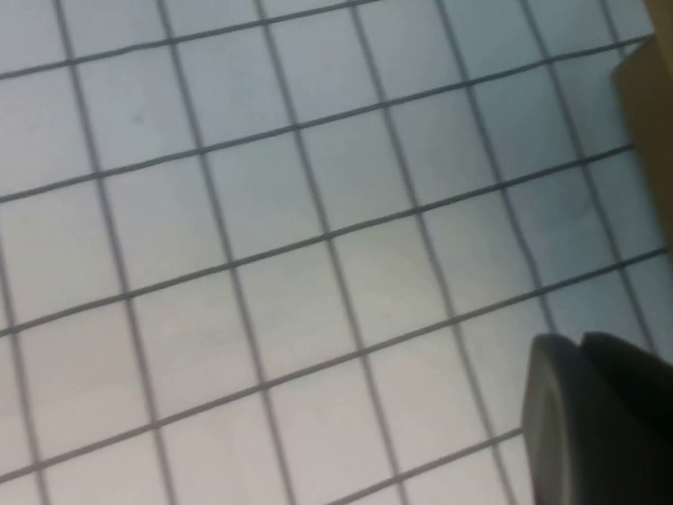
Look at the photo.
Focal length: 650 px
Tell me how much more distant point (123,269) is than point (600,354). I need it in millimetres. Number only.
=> 156
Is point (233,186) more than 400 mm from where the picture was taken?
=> nope
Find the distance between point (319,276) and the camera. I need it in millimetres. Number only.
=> 272
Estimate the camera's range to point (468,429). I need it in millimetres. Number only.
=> 268
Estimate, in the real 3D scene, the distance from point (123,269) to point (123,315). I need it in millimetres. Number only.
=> 19
